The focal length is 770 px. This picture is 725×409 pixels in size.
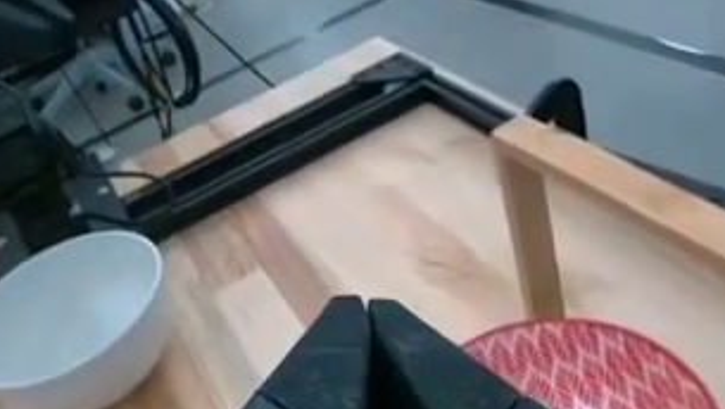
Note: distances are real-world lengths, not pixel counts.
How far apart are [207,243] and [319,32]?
2.990 m

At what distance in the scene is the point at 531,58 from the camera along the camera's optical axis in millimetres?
2855

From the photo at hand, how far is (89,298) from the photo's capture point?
59.8cm

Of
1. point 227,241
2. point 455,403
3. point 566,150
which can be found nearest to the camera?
point 455,403

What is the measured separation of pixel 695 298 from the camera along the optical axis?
490mm

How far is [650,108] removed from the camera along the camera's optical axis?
242.5 centimetres

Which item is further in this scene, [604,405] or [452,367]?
[604,405]

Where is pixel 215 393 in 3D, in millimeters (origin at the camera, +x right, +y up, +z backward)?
(-102, -130, -524)

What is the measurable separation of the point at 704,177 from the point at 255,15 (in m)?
2.503

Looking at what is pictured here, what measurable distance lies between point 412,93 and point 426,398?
707mm

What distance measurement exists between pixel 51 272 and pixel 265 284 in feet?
0.563

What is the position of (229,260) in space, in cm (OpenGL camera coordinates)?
(-11.4, -4.7, -64.4)

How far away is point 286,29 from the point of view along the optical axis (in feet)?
12.070

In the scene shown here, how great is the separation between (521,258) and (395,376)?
340mm

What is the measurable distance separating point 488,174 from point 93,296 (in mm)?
336

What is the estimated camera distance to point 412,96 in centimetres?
76.9

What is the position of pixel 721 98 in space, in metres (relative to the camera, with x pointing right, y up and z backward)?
(1.053, 0.313, -2.369)

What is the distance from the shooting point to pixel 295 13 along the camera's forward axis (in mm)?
3824

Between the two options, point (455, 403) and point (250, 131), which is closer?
point (455, 403)

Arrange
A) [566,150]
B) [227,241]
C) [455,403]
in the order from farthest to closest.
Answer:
[227,241] → [566,150] → [455,403]

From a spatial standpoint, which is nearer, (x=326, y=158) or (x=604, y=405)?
(x=604, y=405)

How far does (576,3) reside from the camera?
3108mm

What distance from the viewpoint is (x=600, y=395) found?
13.65 inches
